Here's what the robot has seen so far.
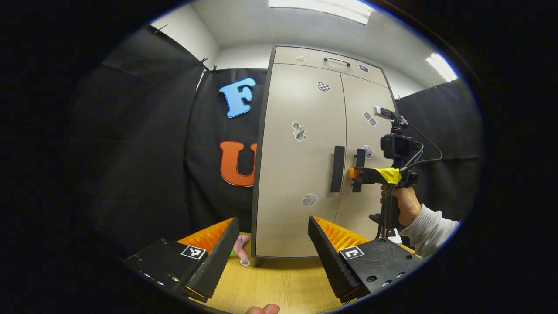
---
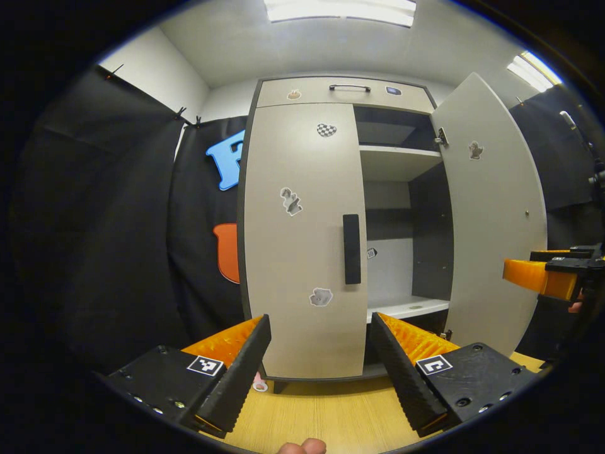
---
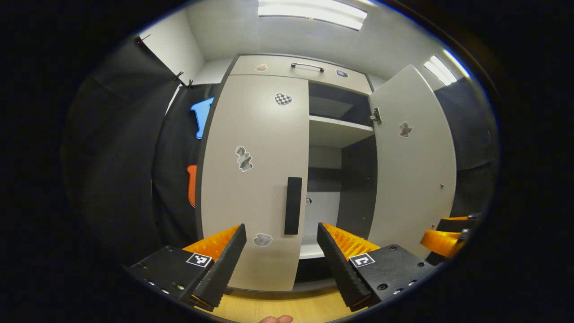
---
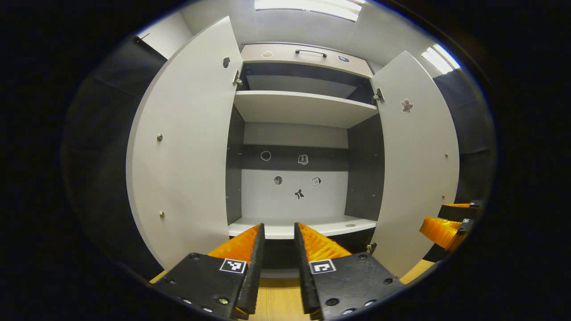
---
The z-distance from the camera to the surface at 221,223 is 284 millimetres.
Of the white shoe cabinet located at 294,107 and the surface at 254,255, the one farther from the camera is the white shoe cabinet located at 294,107.
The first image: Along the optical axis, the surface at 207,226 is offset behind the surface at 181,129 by 104 millimetres.
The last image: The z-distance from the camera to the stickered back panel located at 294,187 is 600 millimetres.
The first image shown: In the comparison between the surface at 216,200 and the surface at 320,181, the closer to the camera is the surface at 320,181.
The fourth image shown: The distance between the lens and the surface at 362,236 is 389 millimetres.
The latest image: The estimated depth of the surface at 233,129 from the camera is 424 millimetres.
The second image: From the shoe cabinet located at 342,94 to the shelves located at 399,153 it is 234 millimetres.
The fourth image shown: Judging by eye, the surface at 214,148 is 261 millimetres from the camera.
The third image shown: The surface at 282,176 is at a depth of 313 millimetres.
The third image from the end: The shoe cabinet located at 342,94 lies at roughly 413 millimetres from the camera.
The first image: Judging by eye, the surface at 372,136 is 381 millimetres from the camera.
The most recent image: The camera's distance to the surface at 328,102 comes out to 370 millimetres.
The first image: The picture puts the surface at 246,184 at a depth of 792 millimetres.
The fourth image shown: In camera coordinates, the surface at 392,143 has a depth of 309 millimetres.
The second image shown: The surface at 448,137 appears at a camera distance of 343 millimetres.
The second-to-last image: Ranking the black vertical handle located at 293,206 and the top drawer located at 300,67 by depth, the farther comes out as the top drawer.
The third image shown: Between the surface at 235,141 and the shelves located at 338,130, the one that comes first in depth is the surface at 235,141.
